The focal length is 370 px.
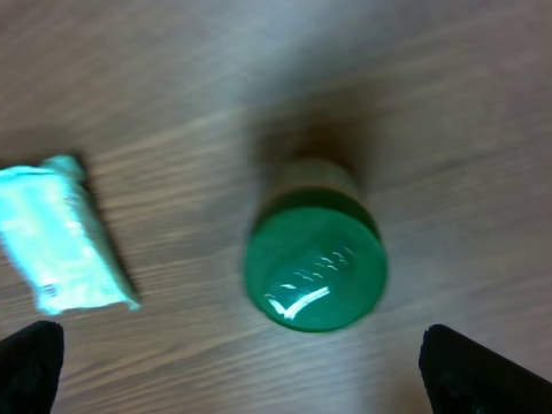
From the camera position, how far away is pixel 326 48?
211 mm

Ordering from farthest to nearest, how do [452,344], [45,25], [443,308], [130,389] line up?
[130,389] → [443,308] → [45,25] → [452,344]

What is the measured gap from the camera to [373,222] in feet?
0.55

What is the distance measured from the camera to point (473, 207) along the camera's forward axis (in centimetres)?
23.9

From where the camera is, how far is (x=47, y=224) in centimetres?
23.6

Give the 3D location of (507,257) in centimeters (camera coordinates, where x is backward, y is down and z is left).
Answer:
(-25.0, 3.2, -14.7)

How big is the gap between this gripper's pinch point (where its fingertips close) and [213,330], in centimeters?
21.1

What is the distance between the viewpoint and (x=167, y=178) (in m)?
0.25

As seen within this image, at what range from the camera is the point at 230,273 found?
0.27 metres

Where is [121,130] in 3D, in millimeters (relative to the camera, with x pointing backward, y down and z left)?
(-236, -50, 101)

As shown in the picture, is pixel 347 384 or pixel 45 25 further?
pixel 347 384

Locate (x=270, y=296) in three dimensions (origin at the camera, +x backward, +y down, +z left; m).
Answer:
(-0.166, 0.039, 0.003)

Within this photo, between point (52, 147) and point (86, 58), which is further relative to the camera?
point (52, 147)

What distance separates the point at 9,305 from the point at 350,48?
0.33 metres

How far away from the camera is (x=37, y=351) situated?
0.08 m

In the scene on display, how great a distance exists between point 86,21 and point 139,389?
296 millimetres

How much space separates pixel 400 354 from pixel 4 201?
0.30 meters

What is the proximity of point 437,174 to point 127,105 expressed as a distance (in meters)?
0.20

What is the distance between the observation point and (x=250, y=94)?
0.22 meters

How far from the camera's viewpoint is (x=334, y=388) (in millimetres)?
303

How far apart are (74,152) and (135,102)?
0.06 m

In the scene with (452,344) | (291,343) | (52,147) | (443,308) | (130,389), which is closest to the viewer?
(452,344)

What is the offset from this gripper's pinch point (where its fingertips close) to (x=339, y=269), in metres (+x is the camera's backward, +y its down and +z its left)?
(-0.065, -0.008, -0.035)

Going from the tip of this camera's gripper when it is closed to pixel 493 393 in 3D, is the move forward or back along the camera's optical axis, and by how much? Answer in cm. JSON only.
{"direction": "back", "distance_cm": 2.3}

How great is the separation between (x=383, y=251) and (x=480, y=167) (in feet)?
0.37

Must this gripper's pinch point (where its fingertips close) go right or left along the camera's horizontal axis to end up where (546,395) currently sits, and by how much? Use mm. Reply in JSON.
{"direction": "right", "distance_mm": 52}

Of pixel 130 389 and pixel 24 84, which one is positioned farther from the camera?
pixel 130 389
